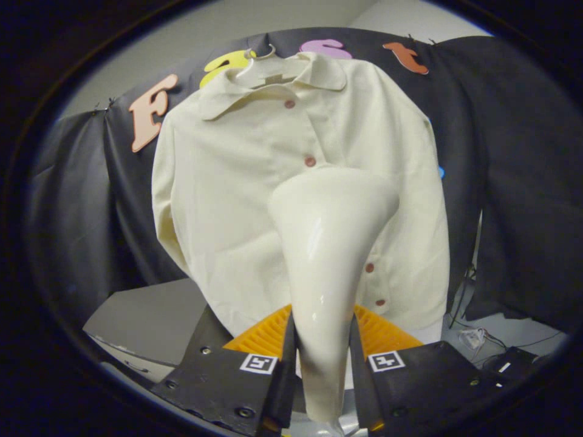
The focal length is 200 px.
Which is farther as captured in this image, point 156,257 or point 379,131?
point 156,257

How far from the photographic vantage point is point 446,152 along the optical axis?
0.554 meters

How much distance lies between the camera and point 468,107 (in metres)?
0.436

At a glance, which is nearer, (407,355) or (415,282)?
(407,355)

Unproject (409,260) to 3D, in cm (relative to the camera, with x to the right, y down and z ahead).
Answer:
(17.3, 7.1, 25.2)

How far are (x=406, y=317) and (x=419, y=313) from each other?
0.026 m

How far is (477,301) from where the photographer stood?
2.507ft

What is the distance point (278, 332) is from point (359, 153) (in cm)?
23.6

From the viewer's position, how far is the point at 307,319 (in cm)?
10.4

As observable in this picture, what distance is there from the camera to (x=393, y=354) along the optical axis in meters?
0.056

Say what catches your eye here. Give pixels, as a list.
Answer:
- hanger (257, 62)
- dark booth cloth (528, 182)
- garment steamer (327, 243)

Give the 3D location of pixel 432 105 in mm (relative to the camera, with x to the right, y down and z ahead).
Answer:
(517, -529, 504)

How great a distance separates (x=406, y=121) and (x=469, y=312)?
1.568 metres

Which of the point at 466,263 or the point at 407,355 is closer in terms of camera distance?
the point at 407,355

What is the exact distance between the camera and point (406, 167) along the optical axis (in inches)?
9.37

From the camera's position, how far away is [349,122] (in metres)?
0.219

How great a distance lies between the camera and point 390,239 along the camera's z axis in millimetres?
250

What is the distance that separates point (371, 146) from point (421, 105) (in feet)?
1.999
